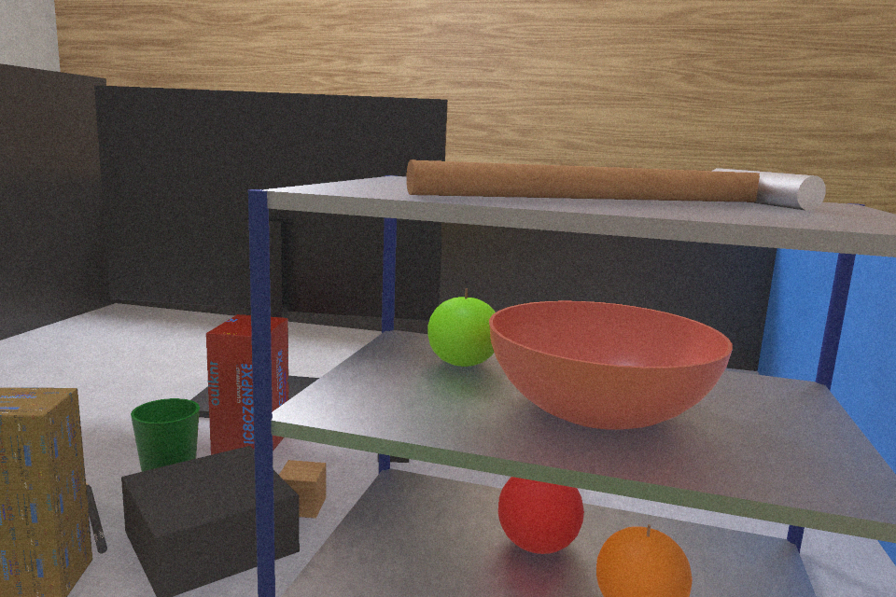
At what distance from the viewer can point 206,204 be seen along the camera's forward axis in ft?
3.160

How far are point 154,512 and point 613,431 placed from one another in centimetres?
41.2

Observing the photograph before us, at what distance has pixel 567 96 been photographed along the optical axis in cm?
275.5

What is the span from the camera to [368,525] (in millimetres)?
685

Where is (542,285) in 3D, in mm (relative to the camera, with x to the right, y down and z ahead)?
(188, -25, 1320)

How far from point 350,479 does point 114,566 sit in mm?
265

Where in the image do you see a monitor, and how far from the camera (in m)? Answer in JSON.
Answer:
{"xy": [261, 142], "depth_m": 0.935}

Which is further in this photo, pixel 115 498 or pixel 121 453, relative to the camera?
pixel 121 453

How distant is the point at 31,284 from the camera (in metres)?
1.303

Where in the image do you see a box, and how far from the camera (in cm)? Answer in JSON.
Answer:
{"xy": [203, 520], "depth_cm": 59.3}

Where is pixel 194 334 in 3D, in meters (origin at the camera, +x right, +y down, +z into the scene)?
(-0.508, 0.072, 1.336)

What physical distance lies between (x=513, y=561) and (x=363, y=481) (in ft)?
0.754

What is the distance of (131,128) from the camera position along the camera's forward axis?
0.949 meters

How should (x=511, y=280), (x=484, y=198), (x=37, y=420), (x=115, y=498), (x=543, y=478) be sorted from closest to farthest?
1. (x=543, y=478)
2. (x=484, y=198)
3. (x=37, y=420)
4. (x=115, y=498)
5. (x=511, y=280)

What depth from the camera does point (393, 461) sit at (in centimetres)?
84.5

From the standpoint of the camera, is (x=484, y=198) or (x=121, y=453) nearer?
(x=484, y=198)

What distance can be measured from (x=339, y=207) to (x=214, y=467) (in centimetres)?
36.7

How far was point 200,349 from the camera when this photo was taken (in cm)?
124.7

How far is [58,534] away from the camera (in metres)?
0.560
